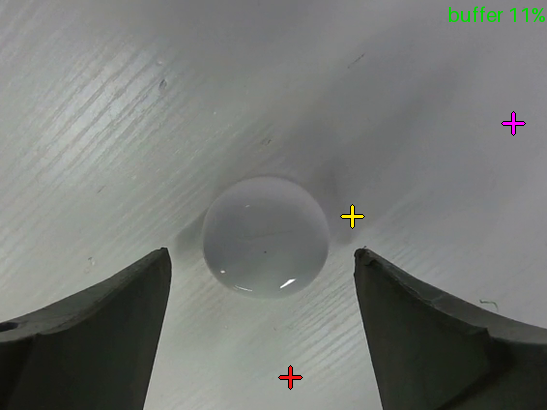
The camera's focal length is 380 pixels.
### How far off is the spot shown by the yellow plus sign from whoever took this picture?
I'd say 0.154 m.

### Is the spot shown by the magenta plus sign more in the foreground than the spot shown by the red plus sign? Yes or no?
yes

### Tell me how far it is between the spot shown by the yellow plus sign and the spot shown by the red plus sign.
Straight line: 0.086 m.

